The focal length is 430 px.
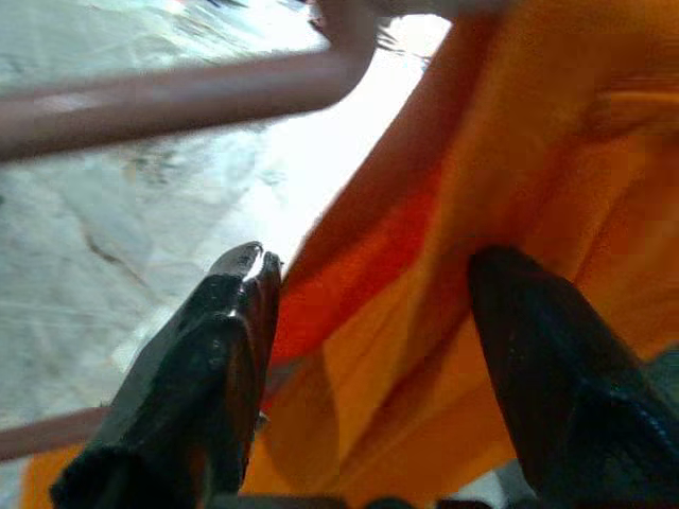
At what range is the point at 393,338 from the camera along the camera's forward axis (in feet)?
0.35

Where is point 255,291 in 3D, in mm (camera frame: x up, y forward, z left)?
(-7, 79, 15)

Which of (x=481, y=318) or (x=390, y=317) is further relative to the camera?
(x=390, y=317)

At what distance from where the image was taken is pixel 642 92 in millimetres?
75

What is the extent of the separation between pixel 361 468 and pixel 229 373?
0.07 metres

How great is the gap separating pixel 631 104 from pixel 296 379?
0.328ft

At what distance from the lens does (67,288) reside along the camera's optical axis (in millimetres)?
805

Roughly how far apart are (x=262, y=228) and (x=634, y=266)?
1039 millimetres

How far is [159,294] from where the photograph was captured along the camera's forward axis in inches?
33.92

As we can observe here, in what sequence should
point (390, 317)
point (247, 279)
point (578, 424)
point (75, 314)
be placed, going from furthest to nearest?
point (75, 314) → point (390, 317) → point (247, 279) → point (578, 424)

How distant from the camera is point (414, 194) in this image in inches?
3.63

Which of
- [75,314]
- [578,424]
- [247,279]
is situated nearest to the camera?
[578,424]

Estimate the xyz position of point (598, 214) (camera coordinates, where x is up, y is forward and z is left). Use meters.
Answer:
(0.008, 0.093, -0.056)

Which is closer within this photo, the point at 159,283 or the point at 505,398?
the point at 505,398

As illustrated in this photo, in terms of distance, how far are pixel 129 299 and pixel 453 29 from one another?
885 millimetres

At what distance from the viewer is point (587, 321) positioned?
6.7 centimetres

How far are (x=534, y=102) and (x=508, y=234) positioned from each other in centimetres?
3.0

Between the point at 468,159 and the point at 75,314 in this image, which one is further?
the point at 75,314

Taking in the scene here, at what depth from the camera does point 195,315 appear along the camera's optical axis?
67mm

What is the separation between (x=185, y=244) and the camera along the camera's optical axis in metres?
0.96

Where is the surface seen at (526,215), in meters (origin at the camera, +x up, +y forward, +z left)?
(0.008, 0.094, -0.041)

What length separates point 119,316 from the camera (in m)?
0.81
